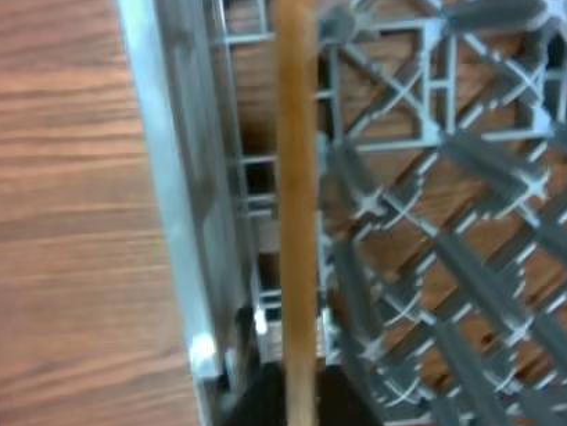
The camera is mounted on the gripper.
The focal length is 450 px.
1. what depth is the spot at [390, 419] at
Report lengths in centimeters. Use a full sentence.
Looking through the camera, the spot at [390, 419] is about 26.5 cm away.
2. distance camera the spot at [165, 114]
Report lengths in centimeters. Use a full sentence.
The distance between the lens and the spot at [165, 114] is 12.2 cm.
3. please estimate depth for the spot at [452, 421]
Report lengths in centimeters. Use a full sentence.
The estimated depth of the spot at [452, 421] from the camera is 26.5 cm.
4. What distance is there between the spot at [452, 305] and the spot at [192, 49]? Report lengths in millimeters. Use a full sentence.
Measured in 3D, the distance from the spot at [452, 305] to the spot at [192, 49] is 191 mm.
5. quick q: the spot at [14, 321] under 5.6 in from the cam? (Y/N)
N
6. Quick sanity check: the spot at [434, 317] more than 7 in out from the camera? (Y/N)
Y
